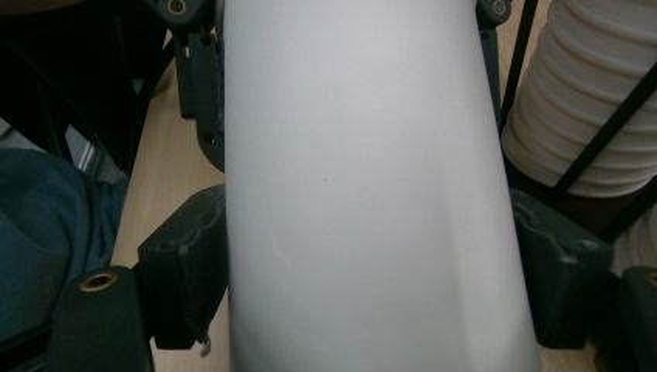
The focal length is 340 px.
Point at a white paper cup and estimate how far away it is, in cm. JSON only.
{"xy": [371, 192], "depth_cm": 6.3}
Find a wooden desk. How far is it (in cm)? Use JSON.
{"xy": [168, 186], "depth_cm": 27.0}
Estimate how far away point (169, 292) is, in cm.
6.6
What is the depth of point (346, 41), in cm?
6.7
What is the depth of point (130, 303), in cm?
5.8
